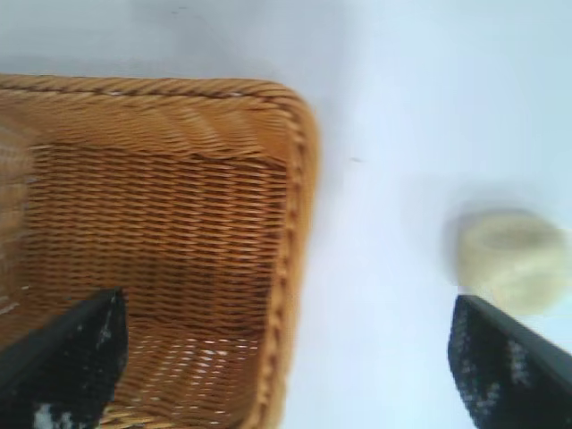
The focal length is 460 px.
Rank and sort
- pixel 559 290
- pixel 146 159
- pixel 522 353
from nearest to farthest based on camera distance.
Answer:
pixel 522 353
pixel 559 290
pixel 146 159

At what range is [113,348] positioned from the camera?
112 millimetres

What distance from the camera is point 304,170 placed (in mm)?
223

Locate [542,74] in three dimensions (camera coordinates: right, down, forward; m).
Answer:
(0.150, -0.077, 0.275)

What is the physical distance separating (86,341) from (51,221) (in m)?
0.294

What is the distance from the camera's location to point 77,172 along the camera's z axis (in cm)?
35.1

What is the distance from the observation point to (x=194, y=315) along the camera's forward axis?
32.3cm

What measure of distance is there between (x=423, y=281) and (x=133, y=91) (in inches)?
8.11

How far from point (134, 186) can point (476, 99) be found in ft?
0.793

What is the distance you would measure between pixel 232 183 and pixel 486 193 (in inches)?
6.45

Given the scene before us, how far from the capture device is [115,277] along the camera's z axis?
0.341 meters

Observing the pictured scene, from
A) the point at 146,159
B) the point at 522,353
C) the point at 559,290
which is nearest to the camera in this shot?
the point at 522,353

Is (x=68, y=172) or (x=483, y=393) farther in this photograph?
(x=68, y=172)

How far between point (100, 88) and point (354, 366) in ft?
0.754

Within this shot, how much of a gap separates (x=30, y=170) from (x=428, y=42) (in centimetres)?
30.7

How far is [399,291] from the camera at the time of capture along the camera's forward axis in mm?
292

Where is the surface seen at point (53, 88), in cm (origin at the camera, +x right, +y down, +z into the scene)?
(-13.7, -6.8, 26.9)

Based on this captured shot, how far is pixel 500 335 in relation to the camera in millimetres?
98

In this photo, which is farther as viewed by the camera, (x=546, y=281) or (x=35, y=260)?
(x=35, y=260)

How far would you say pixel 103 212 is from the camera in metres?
0.345

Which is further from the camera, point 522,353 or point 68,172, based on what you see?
point 68,172

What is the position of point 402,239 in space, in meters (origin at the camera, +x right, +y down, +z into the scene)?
(0.072, 0.023, 0.292)

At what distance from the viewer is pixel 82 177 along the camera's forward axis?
13.83 inches
